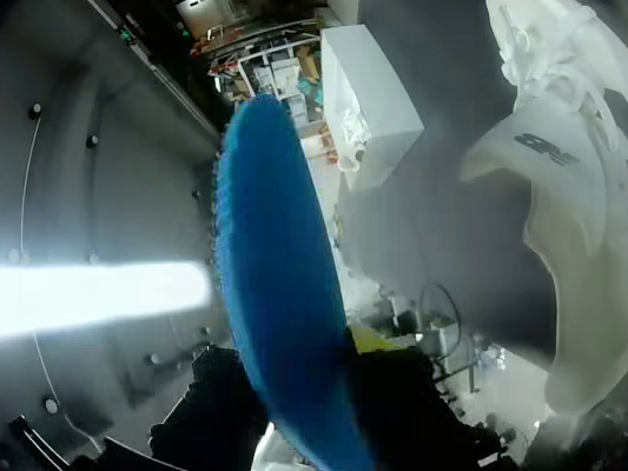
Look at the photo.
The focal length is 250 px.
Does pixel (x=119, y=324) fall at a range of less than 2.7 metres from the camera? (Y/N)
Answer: Y
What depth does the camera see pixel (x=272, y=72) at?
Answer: 3.04 metres
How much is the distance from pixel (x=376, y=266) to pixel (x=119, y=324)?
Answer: 2.31 metres
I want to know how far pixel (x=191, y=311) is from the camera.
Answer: 3.15 metres
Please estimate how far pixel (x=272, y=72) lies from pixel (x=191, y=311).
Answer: 3.66 metres
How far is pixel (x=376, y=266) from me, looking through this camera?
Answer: 1.22 metres
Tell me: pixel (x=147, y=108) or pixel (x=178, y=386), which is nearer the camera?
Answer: Pixel (x=178, y=386)
